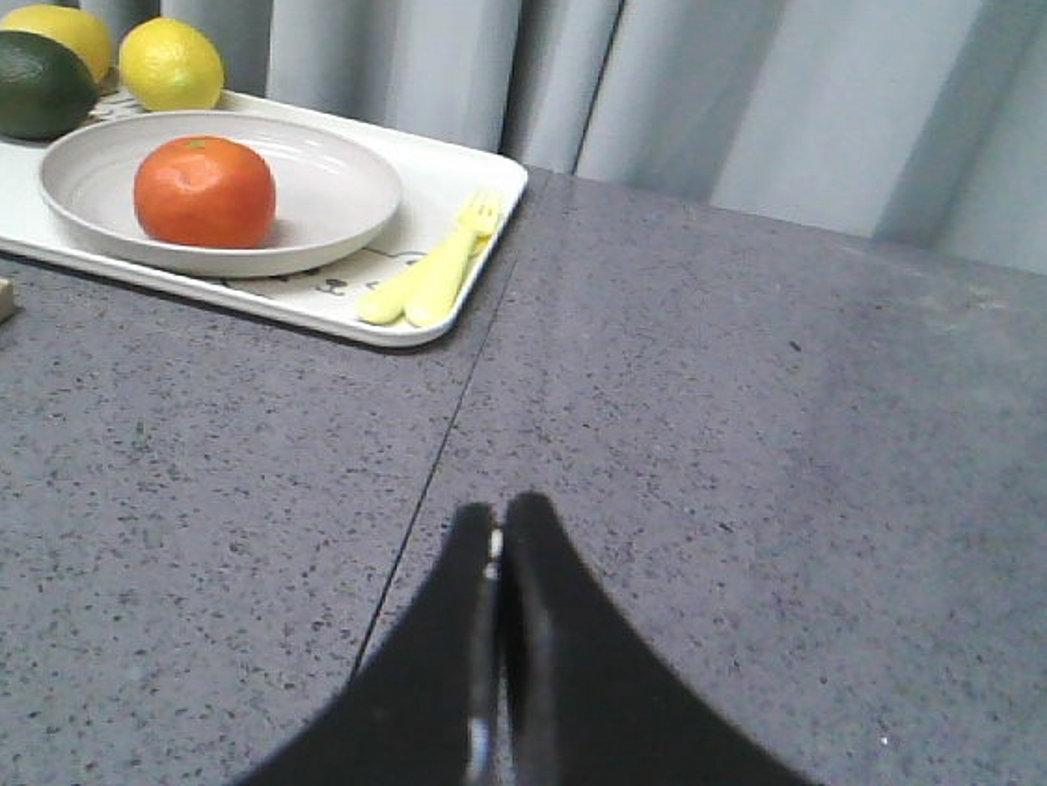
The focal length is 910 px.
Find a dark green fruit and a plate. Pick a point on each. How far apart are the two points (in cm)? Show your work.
Dark green fruit: at (15, 82), depth ~ 55.2 cm
Plate: at (339, 190), depth ~ 60.0 cm
Difference in the image plane ~ 19.3 cm
Depth difference = 60.0 - 55.2 = 4.8 cm
Straight-line distance = sqrt(difference in the image plane**2 + depth difference**2) = sqrt(19.3**2 + 4.8**2) = 19.9 cm
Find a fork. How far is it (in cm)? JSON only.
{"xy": [431, 302], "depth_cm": 47.6}
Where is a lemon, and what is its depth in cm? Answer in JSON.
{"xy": [170, 64], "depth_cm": 61.3}
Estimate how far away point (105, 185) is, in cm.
54.8
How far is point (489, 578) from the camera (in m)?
0.091
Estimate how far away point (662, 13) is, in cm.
63.4
